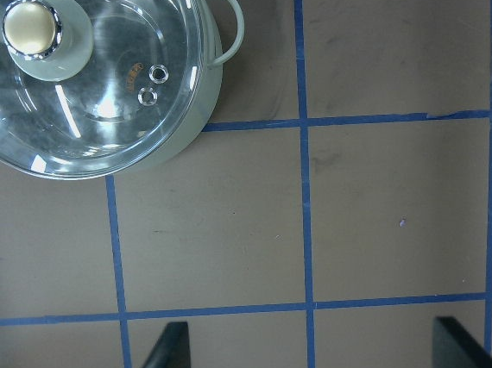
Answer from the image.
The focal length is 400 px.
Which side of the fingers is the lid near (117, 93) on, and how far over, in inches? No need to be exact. Left: 7 in.
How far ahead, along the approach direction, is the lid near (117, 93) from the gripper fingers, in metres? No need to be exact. 0.26 m.
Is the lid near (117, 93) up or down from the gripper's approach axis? Up.
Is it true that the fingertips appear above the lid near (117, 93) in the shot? No.
